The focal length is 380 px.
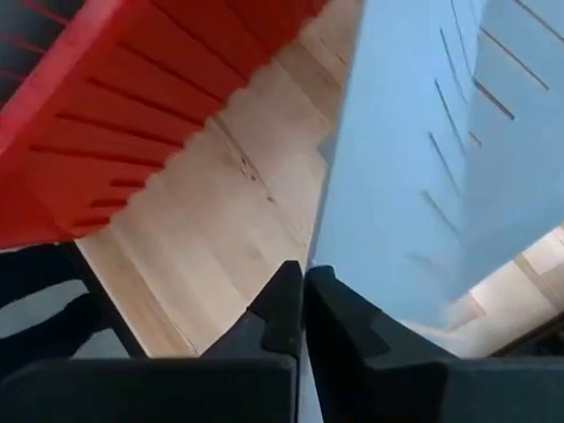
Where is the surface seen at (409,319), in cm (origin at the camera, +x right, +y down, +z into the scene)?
(10.4, 8.8, 31.5)

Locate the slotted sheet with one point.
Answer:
(415,176)

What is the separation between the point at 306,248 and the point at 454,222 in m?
0.129

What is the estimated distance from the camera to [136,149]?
0.315m

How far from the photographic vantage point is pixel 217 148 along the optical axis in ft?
1.247

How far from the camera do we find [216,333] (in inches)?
15.21

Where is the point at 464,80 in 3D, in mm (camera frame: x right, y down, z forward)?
(150, -108, 318)

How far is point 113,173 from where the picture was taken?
32.1 centimetres

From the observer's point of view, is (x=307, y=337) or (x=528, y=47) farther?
(x=528, y=47)

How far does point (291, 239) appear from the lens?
1.193ft

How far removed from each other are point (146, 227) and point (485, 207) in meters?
0.326

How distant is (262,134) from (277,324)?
1.033ft

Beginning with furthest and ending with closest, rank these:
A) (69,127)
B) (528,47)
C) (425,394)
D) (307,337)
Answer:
(528,47)
(69,127)
(307,337)
(425,394)

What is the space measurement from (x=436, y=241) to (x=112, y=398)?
32.0 cm

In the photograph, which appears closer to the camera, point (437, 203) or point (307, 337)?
point (307, 337)

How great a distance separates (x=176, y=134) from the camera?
0.351 metres

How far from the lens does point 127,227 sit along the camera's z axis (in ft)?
1.346

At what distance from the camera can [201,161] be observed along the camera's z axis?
1.263 feet
